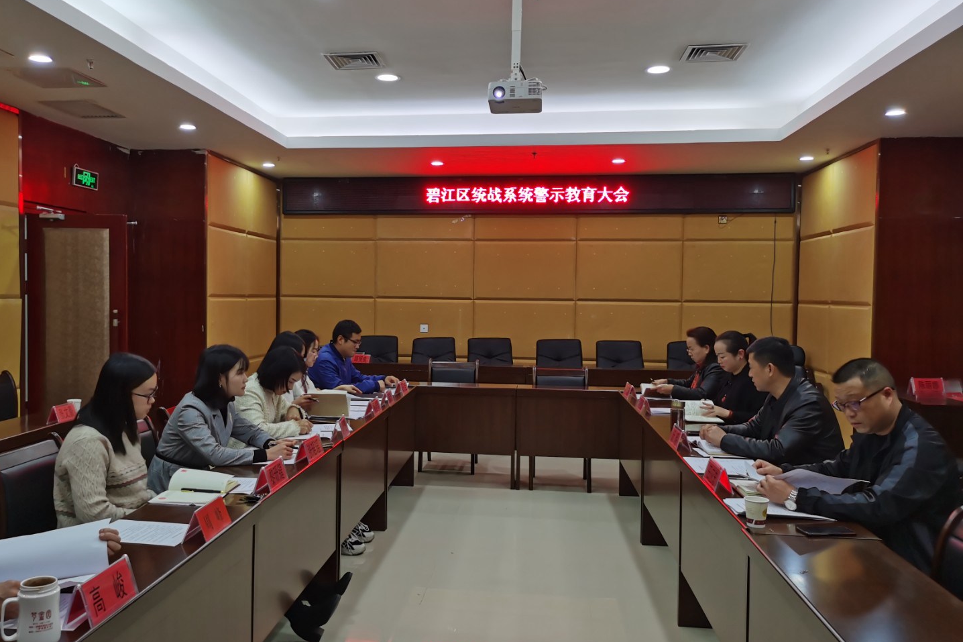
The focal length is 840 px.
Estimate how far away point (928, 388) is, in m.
5.805
